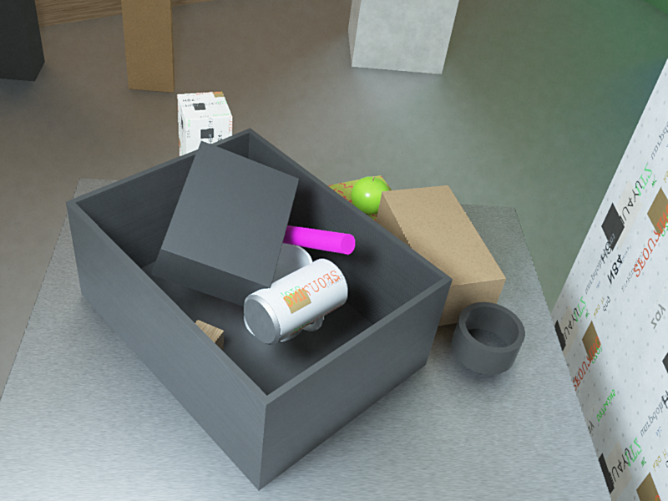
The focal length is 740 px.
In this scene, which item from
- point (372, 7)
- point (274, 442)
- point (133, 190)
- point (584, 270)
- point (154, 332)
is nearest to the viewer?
point (274, 442)

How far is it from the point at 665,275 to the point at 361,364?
535 mm

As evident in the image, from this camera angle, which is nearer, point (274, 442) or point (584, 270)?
point (274, 442)

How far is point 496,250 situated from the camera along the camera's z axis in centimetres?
123.5

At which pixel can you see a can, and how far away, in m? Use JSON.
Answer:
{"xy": [296, 301], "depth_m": 0.879}

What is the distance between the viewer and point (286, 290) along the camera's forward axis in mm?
882

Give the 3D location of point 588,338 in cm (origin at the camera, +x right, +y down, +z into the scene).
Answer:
(46.7, 16.2, 136.3)

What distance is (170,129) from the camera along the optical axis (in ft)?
8.89

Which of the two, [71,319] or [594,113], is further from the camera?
[594,113]

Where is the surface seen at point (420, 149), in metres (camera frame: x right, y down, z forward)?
(0.325, -0.378, 2.790)

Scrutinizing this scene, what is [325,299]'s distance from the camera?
2.973ft

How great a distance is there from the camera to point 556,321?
1511 millimetres

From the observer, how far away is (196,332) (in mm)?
813

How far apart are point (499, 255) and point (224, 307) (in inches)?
18.31

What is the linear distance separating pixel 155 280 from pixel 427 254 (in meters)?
0.40

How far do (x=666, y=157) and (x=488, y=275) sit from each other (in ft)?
1.14

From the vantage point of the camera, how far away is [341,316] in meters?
1.08

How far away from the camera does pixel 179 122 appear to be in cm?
111.9
